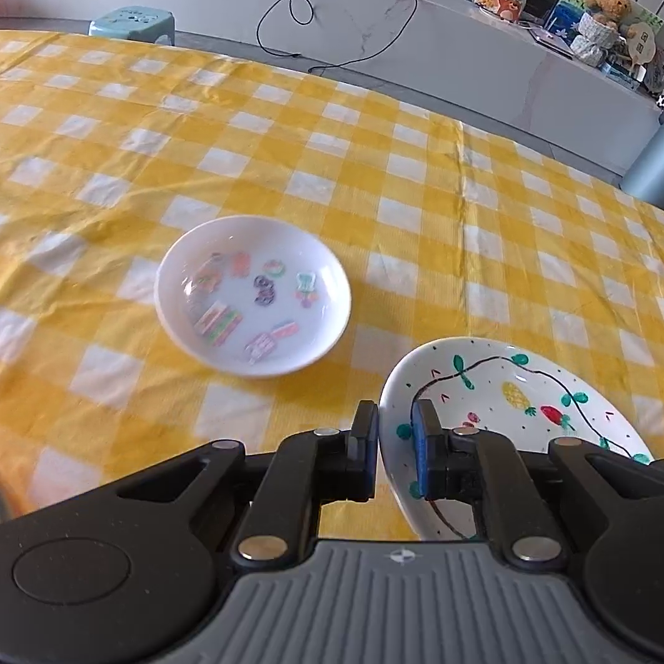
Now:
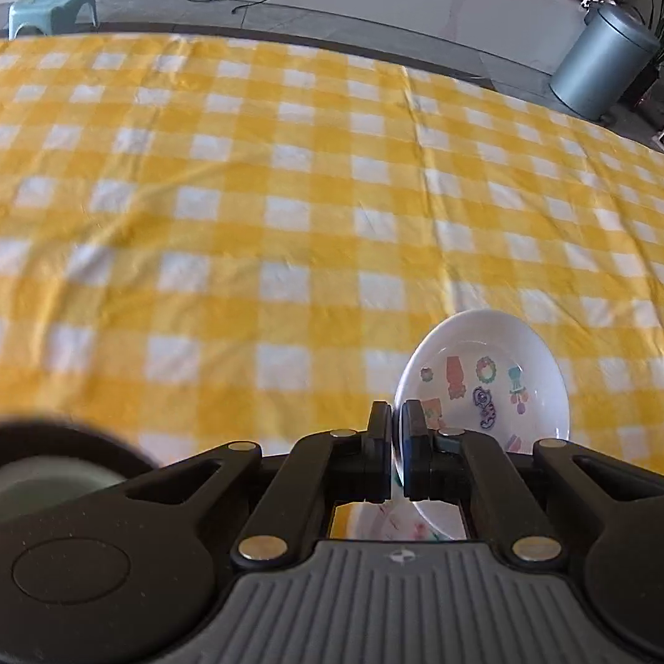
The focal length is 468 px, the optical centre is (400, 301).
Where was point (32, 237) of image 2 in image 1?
[11, 214]
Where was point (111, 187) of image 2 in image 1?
[105, 181]
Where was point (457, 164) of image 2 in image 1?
[503, 225]
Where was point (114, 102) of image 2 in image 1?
[139, 103]
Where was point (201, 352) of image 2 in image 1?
[139, 375]
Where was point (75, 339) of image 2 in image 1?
[13, 325]
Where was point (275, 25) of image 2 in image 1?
hidden
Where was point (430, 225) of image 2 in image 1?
[459, 285]
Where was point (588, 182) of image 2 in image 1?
[652, 268]
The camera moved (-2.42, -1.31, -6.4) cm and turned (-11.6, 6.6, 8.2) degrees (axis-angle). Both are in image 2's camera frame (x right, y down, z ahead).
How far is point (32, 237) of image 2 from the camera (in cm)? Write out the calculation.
Match in image 1: (11, 214)
Lens distortion: too large to triangulate
Depth by eye ≈ 22.4 cm
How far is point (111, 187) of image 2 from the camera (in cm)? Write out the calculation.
Match in image 1: (105, 181)
Lens distortion: too large to triangulate
Depth by eye ≈ 26.3 cm
